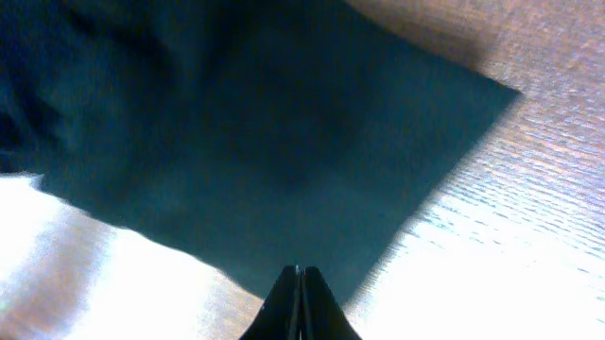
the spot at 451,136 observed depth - 5.5 inches
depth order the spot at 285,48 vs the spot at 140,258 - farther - the spot at 140,258
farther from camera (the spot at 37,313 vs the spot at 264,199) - the spot at 37,313
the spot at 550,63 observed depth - 4.9 inches
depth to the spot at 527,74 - 5.0 inches
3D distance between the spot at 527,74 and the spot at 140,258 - 10.4 inches
